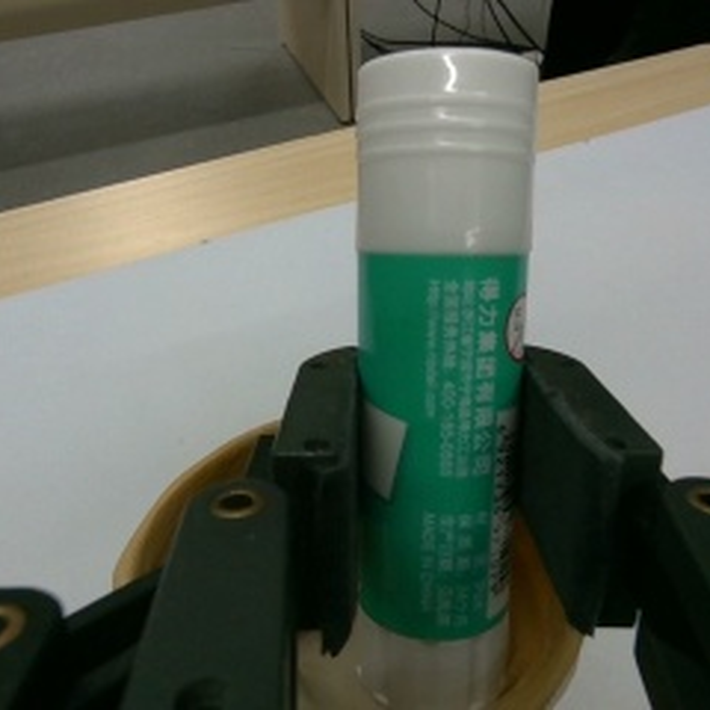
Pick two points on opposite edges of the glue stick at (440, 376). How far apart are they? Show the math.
Physical size ≈ 2.0 cm
Edge pixels: (363, 376), (520, 377)
Apparent size = √((520 − 363)² + (377 − 376)²) = 157 px
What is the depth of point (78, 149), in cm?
161.8
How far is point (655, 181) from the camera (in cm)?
31.0
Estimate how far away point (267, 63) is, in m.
1.934
